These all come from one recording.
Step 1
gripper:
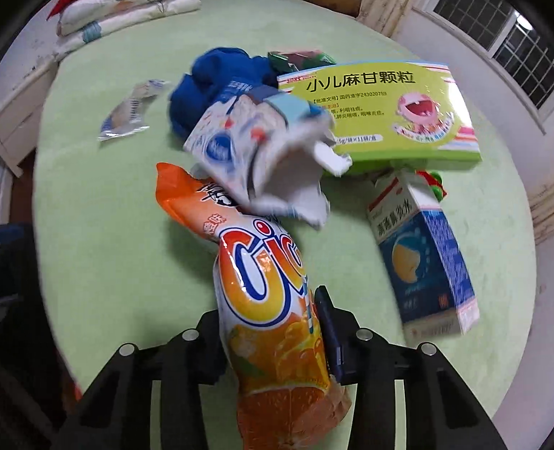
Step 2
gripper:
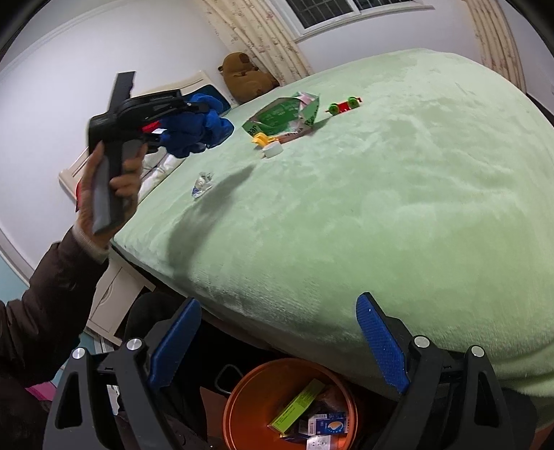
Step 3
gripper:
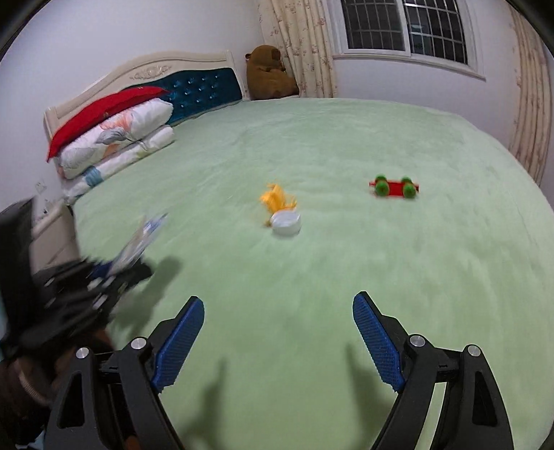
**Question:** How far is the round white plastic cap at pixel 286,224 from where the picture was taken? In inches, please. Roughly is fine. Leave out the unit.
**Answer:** 9

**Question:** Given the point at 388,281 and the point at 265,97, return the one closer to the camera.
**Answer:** point at 388,281

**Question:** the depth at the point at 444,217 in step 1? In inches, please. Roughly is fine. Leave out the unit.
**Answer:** 5

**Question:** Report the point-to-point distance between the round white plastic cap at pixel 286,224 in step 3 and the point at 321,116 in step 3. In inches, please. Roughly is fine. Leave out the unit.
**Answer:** 28

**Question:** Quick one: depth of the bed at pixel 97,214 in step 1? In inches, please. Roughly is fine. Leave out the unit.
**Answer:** 5

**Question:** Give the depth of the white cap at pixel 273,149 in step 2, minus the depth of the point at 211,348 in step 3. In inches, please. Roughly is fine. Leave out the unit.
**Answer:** 8

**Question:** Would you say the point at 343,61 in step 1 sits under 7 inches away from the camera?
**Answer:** no

